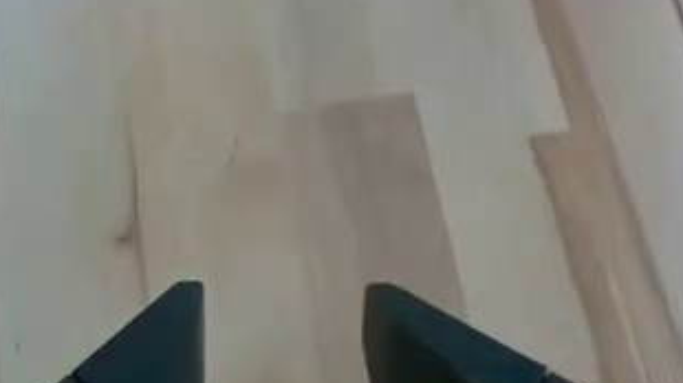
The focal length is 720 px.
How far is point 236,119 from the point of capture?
21.6 cm

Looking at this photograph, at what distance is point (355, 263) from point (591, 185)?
0.073m

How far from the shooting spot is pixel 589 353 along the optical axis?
207 millimetres

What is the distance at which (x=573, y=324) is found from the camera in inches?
8.23

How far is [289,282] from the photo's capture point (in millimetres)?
203

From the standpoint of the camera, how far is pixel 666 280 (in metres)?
0.216

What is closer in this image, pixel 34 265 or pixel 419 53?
pixel 34 265

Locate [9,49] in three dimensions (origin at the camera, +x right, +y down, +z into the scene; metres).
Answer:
(-0.105, -0.045, 0.215)

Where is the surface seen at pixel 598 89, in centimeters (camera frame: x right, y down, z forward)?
(7.7, -3.1, 23.1)

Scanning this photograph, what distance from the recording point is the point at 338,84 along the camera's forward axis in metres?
0.222

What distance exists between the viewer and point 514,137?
223 millimetres

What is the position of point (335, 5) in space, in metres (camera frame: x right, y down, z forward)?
(-0.002, -0.059, 0.230)

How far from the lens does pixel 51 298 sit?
0.195m

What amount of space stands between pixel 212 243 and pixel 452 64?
0.092 m

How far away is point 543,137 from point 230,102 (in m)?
0.094

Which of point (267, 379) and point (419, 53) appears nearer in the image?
point (267, 379)

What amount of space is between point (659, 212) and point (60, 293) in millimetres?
174

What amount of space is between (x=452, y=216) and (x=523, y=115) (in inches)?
1.54

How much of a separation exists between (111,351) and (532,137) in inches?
6.74

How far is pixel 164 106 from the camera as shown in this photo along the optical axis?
21.4cm
